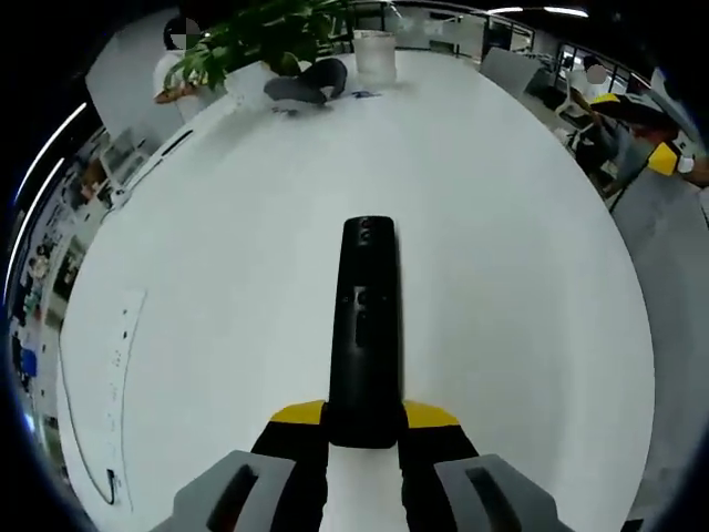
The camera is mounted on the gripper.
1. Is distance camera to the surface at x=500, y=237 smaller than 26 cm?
yep
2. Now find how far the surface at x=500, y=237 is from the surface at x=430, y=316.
9.4 cm
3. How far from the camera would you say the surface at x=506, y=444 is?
10.2 cm
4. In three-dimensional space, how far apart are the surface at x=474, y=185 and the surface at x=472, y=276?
10.6 cm
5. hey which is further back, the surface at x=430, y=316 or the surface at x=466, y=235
the surface at x=466, y=235
